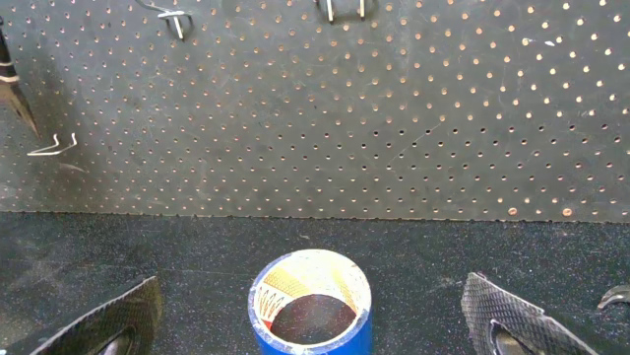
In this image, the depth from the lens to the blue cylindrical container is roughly 270 mm.
